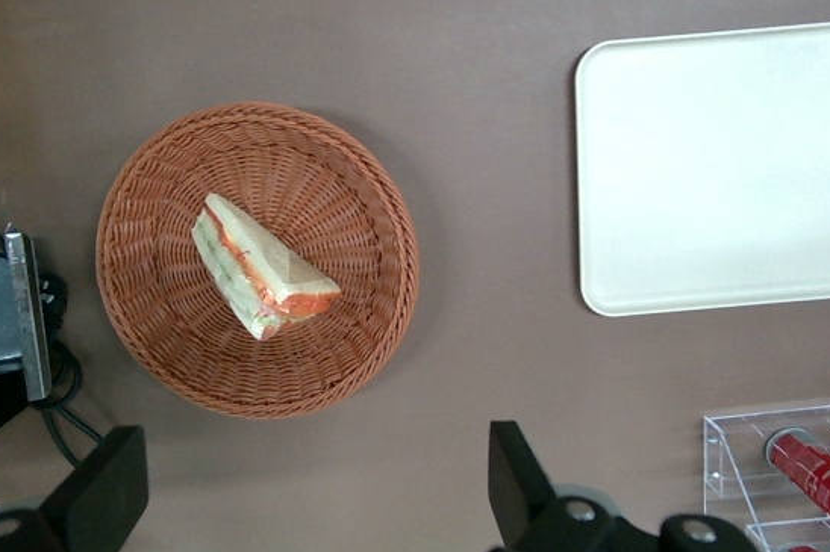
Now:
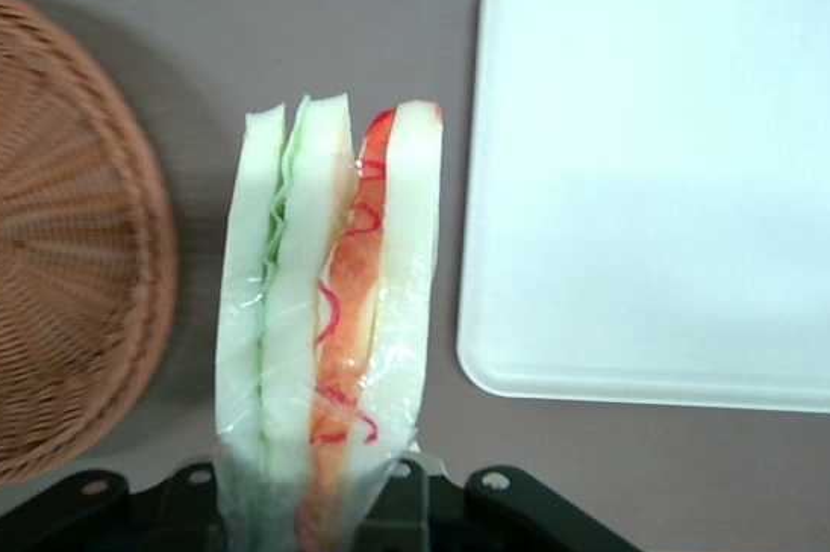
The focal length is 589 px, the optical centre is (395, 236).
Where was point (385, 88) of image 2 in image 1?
[520, 135]
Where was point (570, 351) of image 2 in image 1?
[650, 283]
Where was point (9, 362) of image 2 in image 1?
[300, 336]
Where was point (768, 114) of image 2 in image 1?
[755, 121]
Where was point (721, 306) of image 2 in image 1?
[741, 242]
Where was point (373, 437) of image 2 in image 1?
moved
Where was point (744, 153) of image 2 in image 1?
[743, 146]
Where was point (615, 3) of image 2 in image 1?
[654, 68]
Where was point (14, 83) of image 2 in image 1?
[298, 162]
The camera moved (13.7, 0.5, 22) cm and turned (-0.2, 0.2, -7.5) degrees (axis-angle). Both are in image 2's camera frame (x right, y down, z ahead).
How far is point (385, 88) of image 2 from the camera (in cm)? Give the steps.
Same point in image 1: (520, 135)
Lens distortion: small
With the camera's turn undone = (520, 135) rotated by (0.2, -0.2, 7.5) degrees = (530, 150)
Shift in x = 530 − 385 = 145 px
Pixels from centre = 530 − 395 = 135 px
Depth = (focal length × move right − pixels from centre × move ahead) ÷ shift = (589 × 13.7 − 135 × 22) ÷ 145 = (8069.3 − 2970) ÷ 145 = 5099.3 ÷ 145 = 35.2 cm
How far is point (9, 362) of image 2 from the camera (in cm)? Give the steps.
Same point in image 1: (300, 336)
Lens distortion: small
With the camera's turn undone = (300, 336) rotated by (0.2, -0.2, 7.5) degrees = (286, 321)
Shift in x = 286 − 9 = 277 px
Pixels from centre = 286 − 395 = -109 px
Depth = (focal length × move right − pixels from centre × move ahead) ÷ shift = (589 × 13.7 − (-109) × 22) ÷ 277 = (8069.3 − (-2398)) ÷ 277 = 10467.3 ÷ 277 = 37.8 cm
